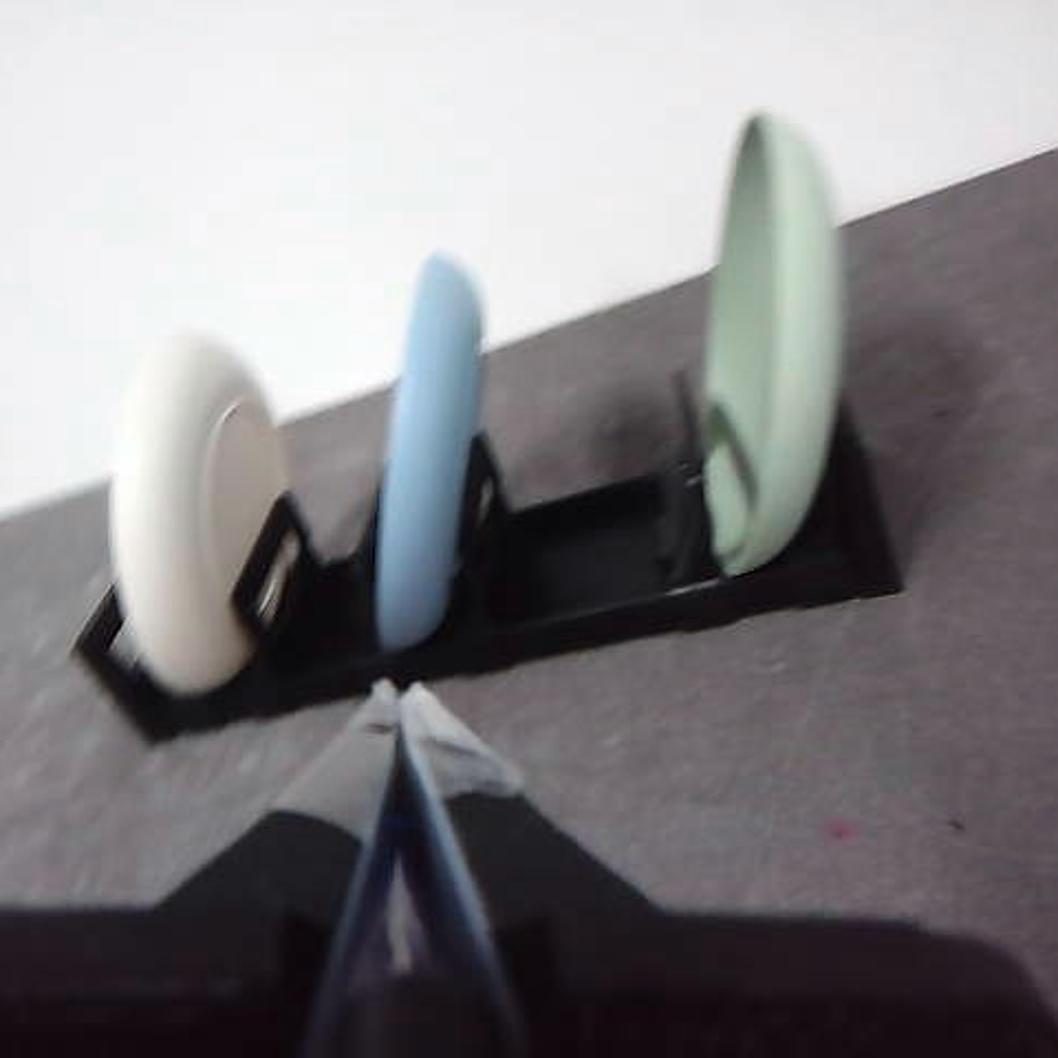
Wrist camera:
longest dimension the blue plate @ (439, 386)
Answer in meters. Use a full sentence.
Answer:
End to end, the blue plate @ (439, 386) spans about 0.176 meters.
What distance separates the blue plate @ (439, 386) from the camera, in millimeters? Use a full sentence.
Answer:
From the viewpoint of this photo, the blue plate @ (439, 386) is 401 millimeters away.
